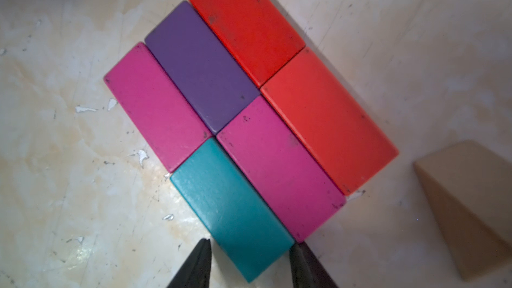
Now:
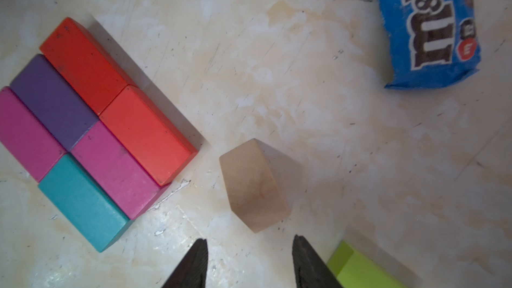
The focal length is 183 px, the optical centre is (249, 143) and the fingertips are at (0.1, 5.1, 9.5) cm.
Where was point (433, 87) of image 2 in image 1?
out of view
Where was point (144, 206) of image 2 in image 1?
[318, 225]
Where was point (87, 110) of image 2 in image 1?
[244, 78]
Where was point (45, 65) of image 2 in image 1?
[192, 14]
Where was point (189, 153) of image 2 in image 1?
[391, 153]
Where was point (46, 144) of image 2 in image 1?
[186, 121]
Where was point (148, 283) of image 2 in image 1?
out of view
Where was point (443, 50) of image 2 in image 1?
out of view
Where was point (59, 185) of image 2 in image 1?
[198, 180]
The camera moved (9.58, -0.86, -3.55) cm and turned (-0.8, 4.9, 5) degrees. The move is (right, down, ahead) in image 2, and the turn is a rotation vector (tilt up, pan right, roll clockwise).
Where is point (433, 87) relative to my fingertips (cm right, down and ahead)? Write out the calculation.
In image 1: out of view, so can't triangulate
Depth ≈ 12.2 cm
Right of the camera ≈ 12.3 cm
Down from the camera ≈ -3.5 cm
Offset = (right, down, depth) − fingertips = (12.3, -3.5, 12.2) − (0.1, 5.1, 9.5) = (12.2, -8.6, 2.7) cm
Would closing now pinch that exact spot? no
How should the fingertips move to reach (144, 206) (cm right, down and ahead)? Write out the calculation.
In image 1: (318, 225)
Lens distortion: small
Without the rotation = (318, 225) rotated by (0.8, -4.9, -5) degrees = (307, 214)
Disparity in x = 307 − 144 = 163 px
Pixels from centre = 307 − 249 = 58 px
Depth = (focal length × move right − pixels from centre × move ahead) / disparity = (183 × 9.58 − 58 × (-3.55)) / 163 = (1753.14 − (-205.9)) / 163 = 1959.04 / 163 = 12.0 cm
Right of the camera ≈ -6.9 cm
Down from the camera ≈ 3.9 cm
Offset = (right, down, depth) − fingertips = (-6.9, 3.9, 12.0) − (0.1, 5.1, 9.5) = (-7.0, -1.2, 2.5) cm
Would closing now pinch that exact spot? no
